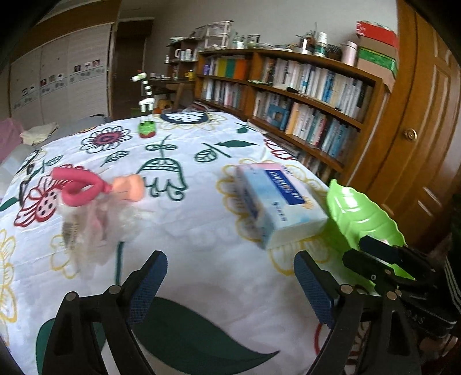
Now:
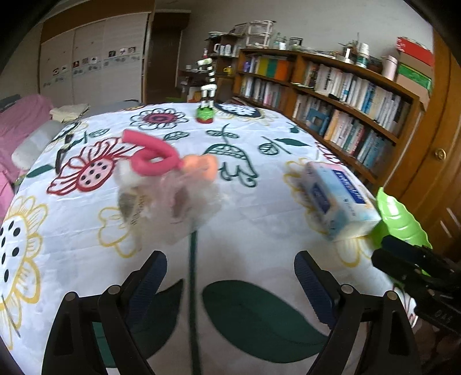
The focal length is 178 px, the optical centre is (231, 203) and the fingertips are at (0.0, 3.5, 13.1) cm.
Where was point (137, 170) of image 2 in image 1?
[66, 202]
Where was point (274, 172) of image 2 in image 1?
[207, 180]
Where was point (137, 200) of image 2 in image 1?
[73, 227]
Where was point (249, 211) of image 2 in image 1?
[172, 226]
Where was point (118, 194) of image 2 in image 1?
[62, 223]
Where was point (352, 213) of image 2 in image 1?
[282, 218]
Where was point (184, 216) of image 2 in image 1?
[109, 238]
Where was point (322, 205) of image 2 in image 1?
[252, 211]
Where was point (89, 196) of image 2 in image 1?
[44, 225]
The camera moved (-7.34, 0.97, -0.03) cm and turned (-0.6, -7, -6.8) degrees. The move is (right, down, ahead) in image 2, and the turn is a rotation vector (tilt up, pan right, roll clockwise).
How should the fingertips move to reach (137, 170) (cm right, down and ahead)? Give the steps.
In image 1: (66, 202)
Lens distortion: too large to triangulate
Depth by eye ~ 15.6 cm
Right of the camera ~ -9.3 cm
Down from the camera ~ -3.2 cm
Offset = (right, down, depth) - fingertips = (-9.3, -3.2, 15.6) - (0.0, 3.5, 13.1) = (-9.3, -6.7, 2.5) cm
Would the fingertips close on that exact spot? no
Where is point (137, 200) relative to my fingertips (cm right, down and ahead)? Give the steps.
In image 1: (73, 227)
Lens distortion: too large to triangulate
Depth by eye ~ 17.5 cm
Right of the camera ~ -10.4 cm
Down from the camera ~ -0.4 cm
Offset = (right, down, depth) - fingertips = (-10.4, -0.4, 17.5) - (0.0, 3.5, 13.1) = (-10.4, -3.9, 4.4) cm
Would the fingertips close on that exact spot? no
